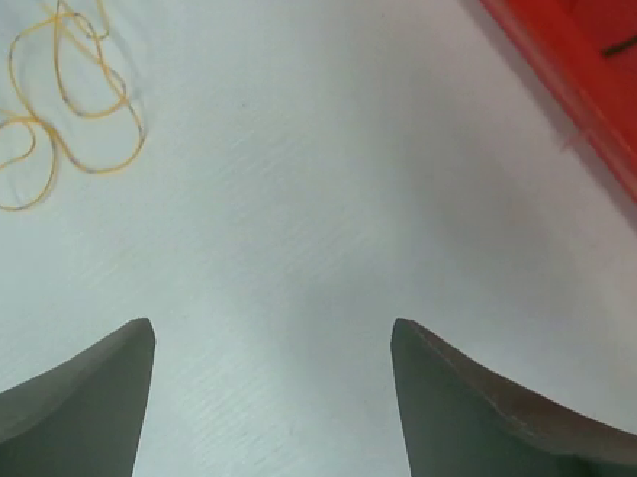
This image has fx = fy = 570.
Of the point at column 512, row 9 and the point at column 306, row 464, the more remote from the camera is the point at column 306, row 464.
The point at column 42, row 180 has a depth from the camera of 32.6 cm.
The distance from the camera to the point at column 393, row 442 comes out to 28.9 cm.
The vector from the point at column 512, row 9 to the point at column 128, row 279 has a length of 23.0 cm.
